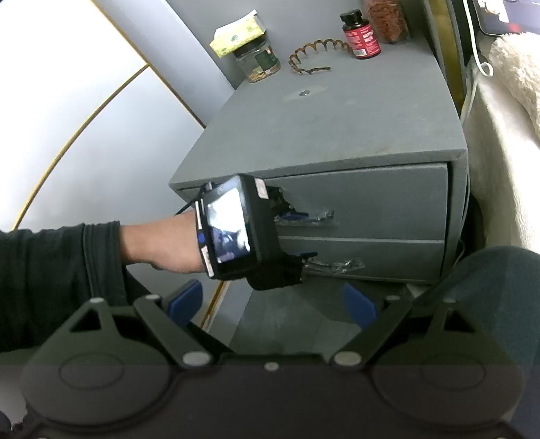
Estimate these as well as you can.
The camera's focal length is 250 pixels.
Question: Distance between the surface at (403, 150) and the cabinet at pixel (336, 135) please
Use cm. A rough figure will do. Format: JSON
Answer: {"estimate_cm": 10}

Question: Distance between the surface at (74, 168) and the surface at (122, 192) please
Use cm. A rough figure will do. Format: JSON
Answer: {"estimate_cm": 14}

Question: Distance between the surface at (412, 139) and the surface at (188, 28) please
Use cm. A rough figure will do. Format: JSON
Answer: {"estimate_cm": 75}

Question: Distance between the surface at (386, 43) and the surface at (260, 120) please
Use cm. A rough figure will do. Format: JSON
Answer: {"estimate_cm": 34}

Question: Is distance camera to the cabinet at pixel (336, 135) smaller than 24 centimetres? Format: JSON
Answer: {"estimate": false}

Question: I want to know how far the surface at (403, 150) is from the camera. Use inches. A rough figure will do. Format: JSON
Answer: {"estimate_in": 10}

